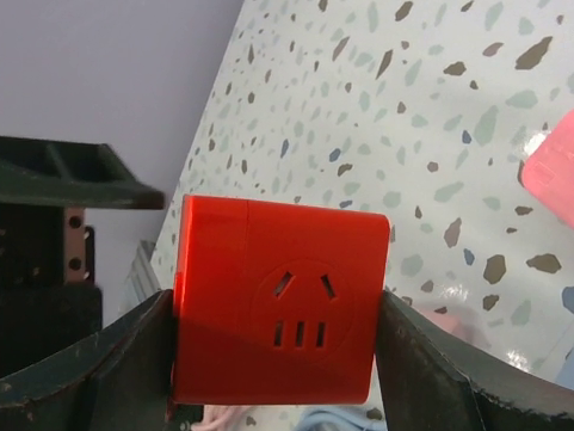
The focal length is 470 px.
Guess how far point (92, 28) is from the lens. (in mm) 662
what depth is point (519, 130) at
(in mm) 304
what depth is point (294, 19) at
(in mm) 562
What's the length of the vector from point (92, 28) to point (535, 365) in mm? 670
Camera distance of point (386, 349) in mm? 127
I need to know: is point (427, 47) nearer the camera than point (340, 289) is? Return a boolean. false
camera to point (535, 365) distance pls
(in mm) 265
